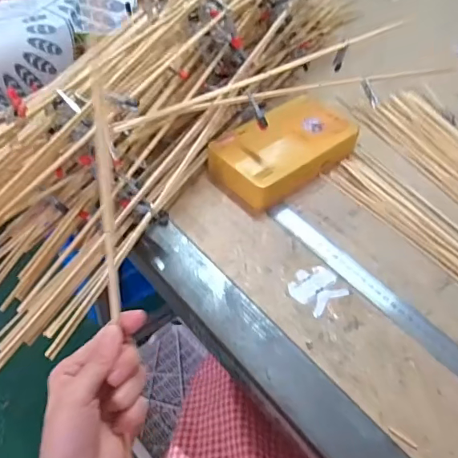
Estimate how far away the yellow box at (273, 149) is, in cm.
60.6
